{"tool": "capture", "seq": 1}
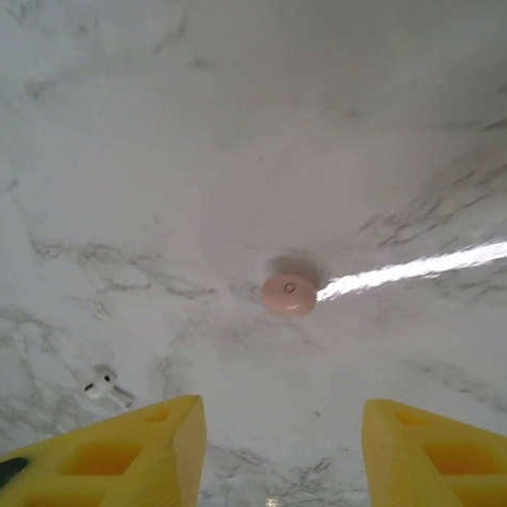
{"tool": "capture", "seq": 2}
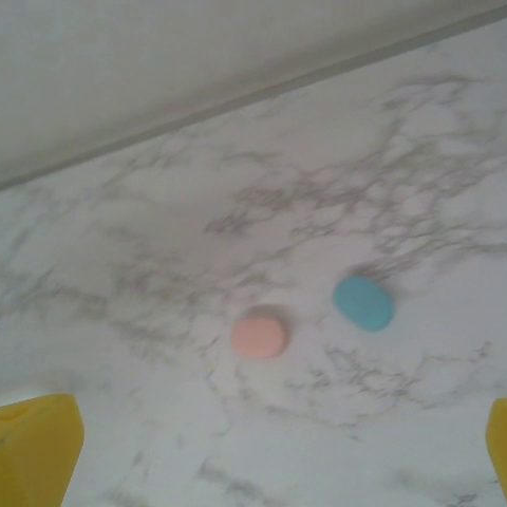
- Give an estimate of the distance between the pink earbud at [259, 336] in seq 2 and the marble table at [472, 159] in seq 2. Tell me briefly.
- Around 27.9 centimeters.
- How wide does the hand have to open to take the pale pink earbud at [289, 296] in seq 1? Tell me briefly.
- Best guess: 2.1 centimeters.
